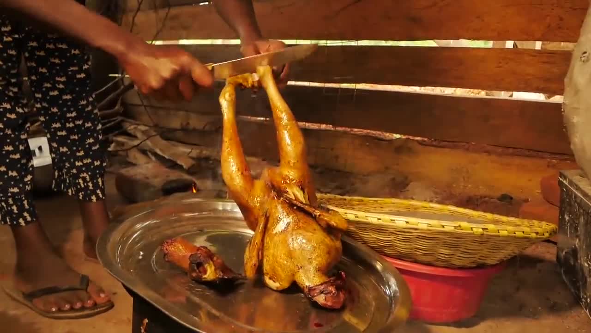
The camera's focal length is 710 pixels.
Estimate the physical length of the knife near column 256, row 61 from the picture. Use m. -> Approximately 0.38 metres.
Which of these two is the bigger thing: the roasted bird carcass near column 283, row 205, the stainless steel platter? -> The stainless steel platter.
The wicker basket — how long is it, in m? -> Approximately 0.46 metres.
